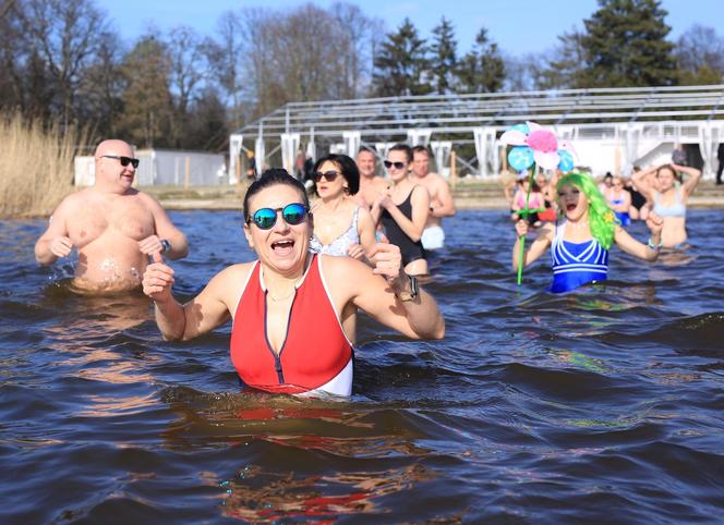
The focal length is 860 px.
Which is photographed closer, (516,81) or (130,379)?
(130,379)

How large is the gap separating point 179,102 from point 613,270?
52.6m

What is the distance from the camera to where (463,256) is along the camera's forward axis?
12148 mm

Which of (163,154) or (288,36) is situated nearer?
(163,154)

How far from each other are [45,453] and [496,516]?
2000mm

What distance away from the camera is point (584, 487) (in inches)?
132

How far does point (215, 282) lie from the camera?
4.30 meters

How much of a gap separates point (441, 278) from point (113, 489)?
22.1 feet

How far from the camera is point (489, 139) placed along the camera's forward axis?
40406 mm

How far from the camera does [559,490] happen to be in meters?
3.31

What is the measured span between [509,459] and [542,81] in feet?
200

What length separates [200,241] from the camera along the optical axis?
15055 mm

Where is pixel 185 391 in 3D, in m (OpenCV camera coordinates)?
(-0.98, 0.72, 4.82)

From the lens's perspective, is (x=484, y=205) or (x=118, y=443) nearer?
(x=118, y=443)

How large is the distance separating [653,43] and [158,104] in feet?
105

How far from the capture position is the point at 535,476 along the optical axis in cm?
346

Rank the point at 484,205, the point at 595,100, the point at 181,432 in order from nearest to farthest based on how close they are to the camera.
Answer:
1. the point at 181,432
2. the point at 484,205
3. the point at 595,100

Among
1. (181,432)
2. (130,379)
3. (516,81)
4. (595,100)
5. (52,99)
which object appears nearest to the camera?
(181,432)

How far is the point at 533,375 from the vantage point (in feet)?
17.3

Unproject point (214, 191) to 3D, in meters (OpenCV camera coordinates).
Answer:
(-5.42, -2.62, 31.70)

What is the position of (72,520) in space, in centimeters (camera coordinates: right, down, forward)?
(-103, 92, 308)

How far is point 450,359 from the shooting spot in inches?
230

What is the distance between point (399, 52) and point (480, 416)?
62393 mm
